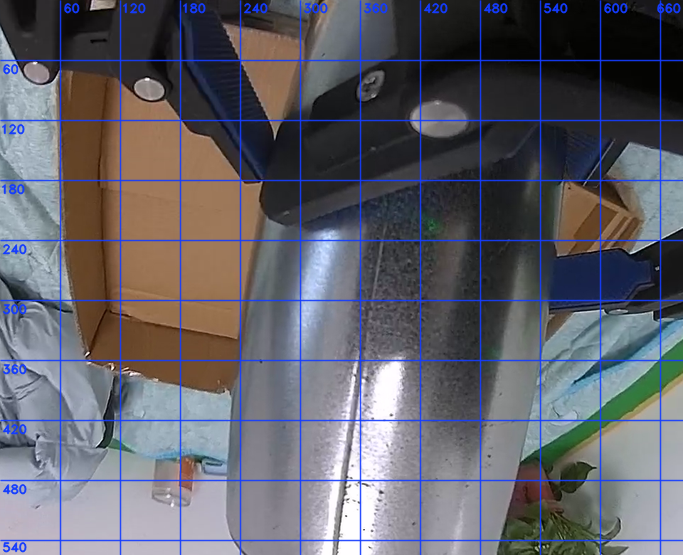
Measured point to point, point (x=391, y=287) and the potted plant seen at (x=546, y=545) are 0.94 metres apart.
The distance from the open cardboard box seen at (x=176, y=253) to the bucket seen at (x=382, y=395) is 0.36 metres.
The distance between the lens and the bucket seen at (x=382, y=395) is 0.09 metres.
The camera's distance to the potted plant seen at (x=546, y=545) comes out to 0.72 metres.
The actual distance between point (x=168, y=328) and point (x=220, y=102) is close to 0.46 metres.
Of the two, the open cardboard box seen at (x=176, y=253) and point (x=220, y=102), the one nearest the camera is point (x=220, y=102).
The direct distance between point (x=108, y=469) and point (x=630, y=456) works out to 1.21 metres.
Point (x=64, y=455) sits 0.48 metres from the camera.
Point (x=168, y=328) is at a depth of 0.49 metres.
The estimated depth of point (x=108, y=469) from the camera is 0.85 metres.
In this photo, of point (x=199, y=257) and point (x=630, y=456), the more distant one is point (x=630, y=456).
